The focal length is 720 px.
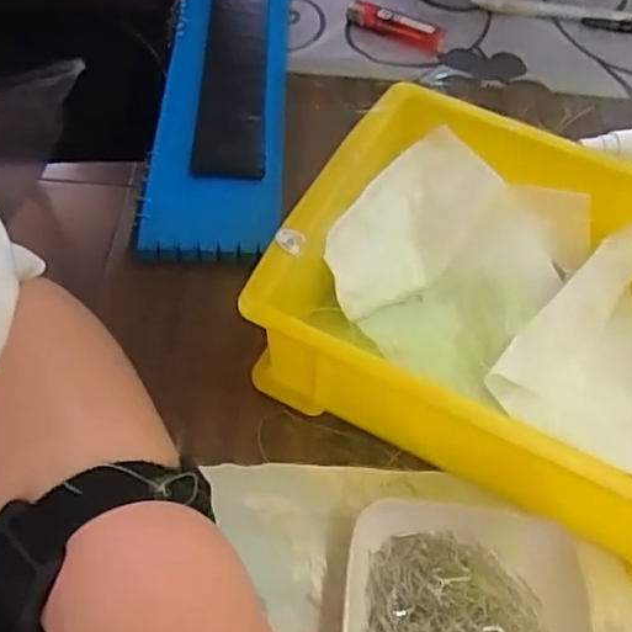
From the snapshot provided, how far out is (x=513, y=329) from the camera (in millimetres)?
364

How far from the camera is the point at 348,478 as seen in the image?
0.343 meters

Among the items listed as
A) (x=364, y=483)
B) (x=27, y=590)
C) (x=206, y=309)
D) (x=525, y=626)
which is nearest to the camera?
(x=27, y=590)

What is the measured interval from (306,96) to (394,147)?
141 mm

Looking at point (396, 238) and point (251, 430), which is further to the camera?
point (396, 238)

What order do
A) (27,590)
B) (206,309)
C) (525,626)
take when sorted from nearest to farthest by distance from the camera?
(27,590) < (525,626) < (206,309)

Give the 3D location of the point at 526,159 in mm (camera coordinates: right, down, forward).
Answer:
(111, -83, 382)

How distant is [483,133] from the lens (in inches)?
15.10

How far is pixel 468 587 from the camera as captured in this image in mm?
307

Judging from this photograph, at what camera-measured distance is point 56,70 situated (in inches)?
26.88

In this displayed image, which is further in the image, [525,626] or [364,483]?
[364,483]

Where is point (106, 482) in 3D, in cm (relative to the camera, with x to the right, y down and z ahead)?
(-7.2, 5.7, 24.8)

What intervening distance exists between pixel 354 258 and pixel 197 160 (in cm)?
12.6

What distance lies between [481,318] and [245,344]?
12.0cm

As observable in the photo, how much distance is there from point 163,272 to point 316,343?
0.131m

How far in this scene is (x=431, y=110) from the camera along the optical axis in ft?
1.262

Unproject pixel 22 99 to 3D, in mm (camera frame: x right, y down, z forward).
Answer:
(-297, -219, 705)

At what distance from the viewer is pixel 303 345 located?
0.300 m

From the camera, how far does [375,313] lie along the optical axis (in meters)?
0.382

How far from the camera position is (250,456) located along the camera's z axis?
1.136 ft

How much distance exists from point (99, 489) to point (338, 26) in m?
0.408

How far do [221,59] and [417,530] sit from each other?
0.327 meters

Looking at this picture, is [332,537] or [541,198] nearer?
[332,537]
